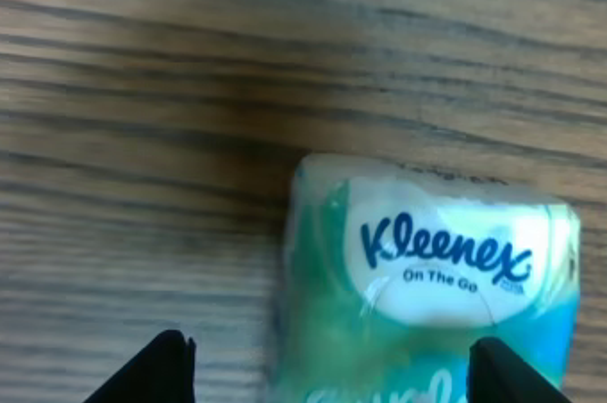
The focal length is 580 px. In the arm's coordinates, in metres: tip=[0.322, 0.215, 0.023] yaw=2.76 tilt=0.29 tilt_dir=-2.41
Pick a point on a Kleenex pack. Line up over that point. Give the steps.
Kleenex pack: at (432, 263)
Where the gripper would land: (340, 342)
Offset right in the image ≈ 0.017 m
Offset up in the image ≈ 0.014 m
Image right, in the arm's axes = (cos(yaw), sin(yaw)) = (cos(2.76), sin(2.76)) = (-0.928, 0.372)
Image up, in the arm's axes = (-sin(yaw), cos(yaw)) = (-0.372, -0.928)
Move = offset right × image right + offset up × image up = 0.017 × (-0.928, 0.372) + 0.014 × (-0.372, -0.928) = (-0.021, -0.007) m
Target = tip + move = (0.322, 0.215) + (-0.021, -0.007) = (0.301, 0.208) m
Distance to move = √((-0.021)² + (-0.007)²) = 0.022 m
Lined up to begin with (within 0.02 m)? 0.022 ≥ 0.02, so no
